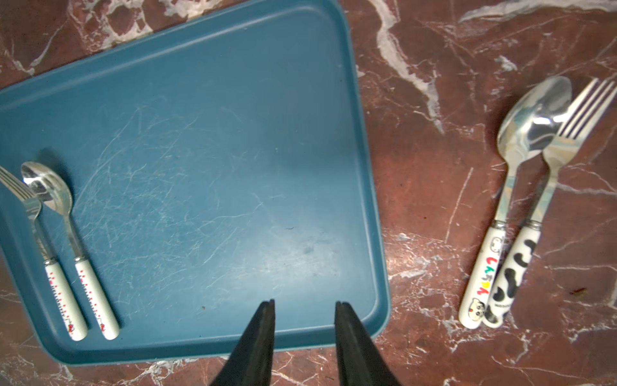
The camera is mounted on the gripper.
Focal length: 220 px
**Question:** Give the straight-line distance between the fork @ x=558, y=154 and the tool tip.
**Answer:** 21.2 cm

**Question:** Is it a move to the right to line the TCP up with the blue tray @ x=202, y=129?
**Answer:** No

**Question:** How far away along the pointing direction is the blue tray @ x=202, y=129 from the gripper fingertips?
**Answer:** 12.4 cm

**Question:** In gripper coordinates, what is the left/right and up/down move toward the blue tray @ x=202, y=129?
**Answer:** Left by 8.8 cm, then up by 4.9 cm

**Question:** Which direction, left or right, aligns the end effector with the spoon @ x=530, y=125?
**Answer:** Right

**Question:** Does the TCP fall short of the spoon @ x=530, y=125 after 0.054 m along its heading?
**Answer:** Yes

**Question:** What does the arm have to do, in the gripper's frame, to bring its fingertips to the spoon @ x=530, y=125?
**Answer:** Right by 15.4 cm, then up by 5.9 cm, then forward by 8.9 cm

